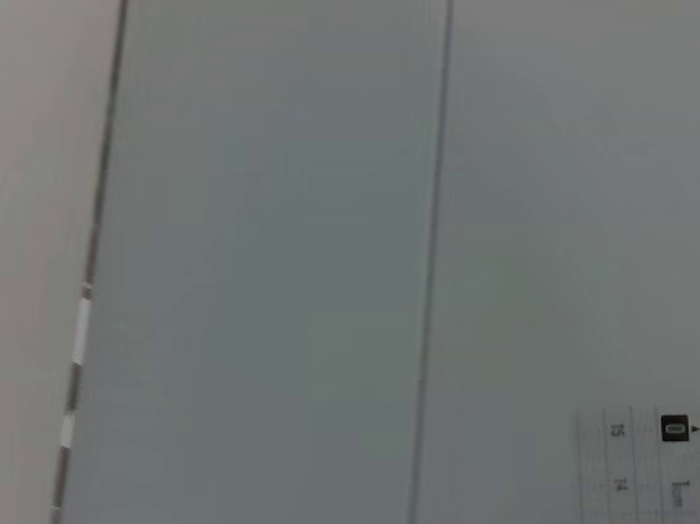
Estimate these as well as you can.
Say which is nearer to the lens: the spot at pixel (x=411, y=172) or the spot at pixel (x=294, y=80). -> the spot at pixel (x=411, y=172)
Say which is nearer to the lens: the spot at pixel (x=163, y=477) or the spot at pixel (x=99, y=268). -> the spot at pixel (x=163, y=477)
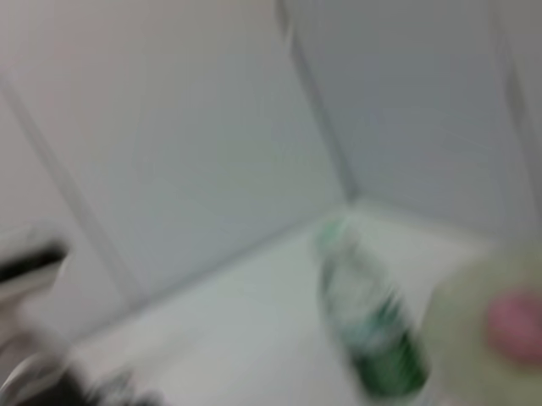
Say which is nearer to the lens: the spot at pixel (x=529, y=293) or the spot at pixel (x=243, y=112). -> the spot at pixel (x=529, y=293)
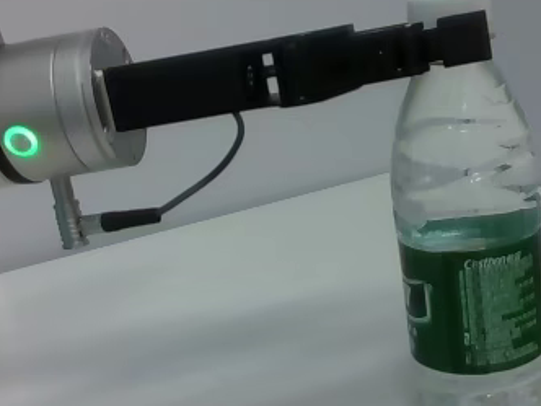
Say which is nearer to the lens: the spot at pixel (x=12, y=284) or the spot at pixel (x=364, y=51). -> the spot at pixel (x=364, y=51)
